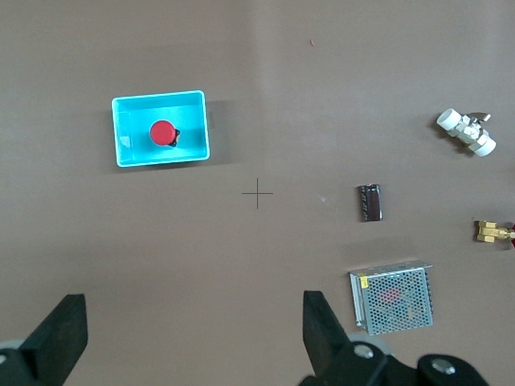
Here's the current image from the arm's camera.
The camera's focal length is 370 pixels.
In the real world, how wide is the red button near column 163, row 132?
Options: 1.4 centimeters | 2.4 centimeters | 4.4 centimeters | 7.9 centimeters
4.4 centimeters
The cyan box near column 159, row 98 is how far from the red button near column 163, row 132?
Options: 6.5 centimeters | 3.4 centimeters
6.5 centimeters
